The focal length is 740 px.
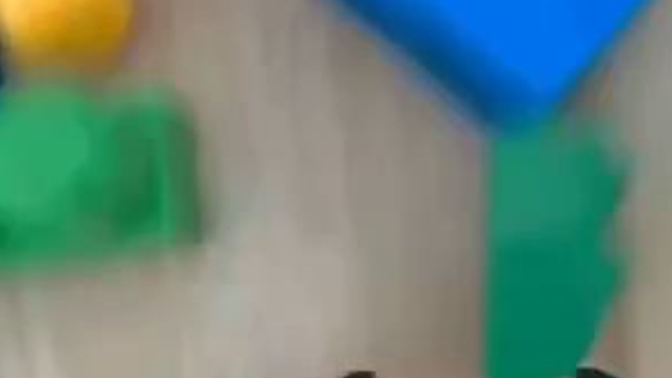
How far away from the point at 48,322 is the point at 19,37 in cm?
6.1

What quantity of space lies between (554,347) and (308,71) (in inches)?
3.27

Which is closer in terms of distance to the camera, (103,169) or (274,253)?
(103,169)

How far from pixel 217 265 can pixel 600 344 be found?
0.085 metres

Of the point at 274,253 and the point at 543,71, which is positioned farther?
the point at 274,253

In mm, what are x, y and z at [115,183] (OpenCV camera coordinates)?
(-41, -1, 141)

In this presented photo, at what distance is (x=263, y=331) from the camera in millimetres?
162

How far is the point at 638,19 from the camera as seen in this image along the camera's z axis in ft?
0.528

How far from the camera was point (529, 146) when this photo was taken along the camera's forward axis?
0.131m

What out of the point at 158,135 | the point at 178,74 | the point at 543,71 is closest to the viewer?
the point at 543,71

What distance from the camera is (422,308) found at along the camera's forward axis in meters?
0.157

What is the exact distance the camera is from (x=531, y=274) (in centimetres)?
12.7

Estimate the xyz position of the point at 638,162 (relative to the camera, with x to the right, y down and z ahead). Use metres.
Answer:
(0.065, -0.006, 0.155)

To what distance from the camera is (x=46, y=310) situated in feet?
0.558

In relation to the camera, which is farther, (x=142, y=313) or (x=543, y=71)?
(x=142, y=313)

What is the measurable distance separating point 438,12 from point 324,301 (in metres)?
0.065

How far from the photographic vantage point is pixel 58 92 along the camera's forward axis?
5.56 inches

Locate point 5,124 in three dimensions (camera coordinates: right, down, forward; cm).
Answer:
(-5.9, -1.1, 14.1)

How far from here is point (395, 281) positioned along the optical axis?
159mm

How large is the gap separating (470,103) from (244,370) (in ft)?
0.246

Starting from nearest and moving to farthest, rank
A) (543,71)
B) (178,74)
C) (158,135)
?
1. (543,71)
2. (158,135)
3. (178,74)

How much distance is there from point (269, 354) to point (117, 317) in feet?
0.117

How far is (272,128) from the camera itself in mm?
170
